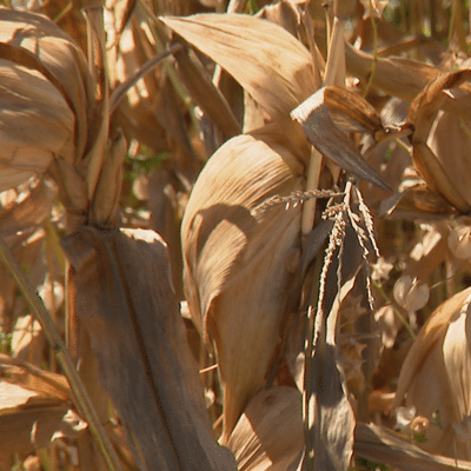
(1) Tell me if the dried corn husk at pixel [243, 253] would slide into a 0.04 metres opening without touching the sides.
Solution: No
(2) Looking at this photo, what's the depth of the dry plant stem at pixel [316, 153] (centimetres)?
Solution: ~78.7 centimetres
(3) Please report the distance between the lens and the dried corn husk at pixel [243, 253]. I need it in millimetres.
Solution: ~774 millimetres
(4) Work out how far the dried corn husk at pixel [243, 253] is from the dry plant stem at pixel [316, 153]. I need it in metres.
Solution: ~0.092 metres
